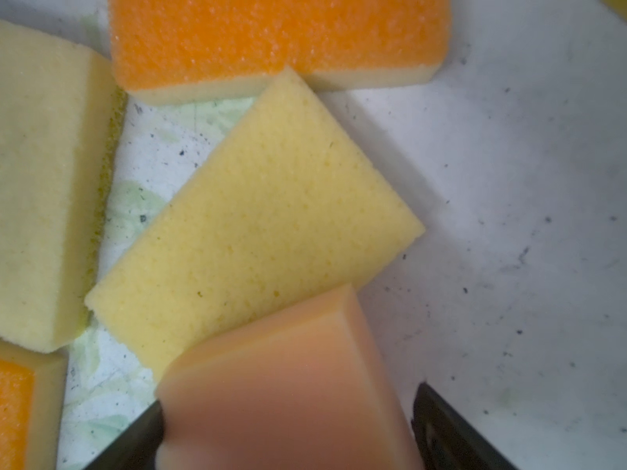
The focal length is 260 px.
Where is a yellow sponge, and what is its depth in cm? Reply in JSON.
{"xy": [287, 221], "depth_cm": 9.5}
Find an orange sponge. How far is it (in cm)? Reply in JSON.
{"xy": [192, 49], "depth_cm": 9.2}
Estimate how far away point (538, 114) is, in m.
0.10
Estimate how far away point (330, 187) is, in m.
0.09
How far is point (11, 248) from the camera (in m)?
0.11
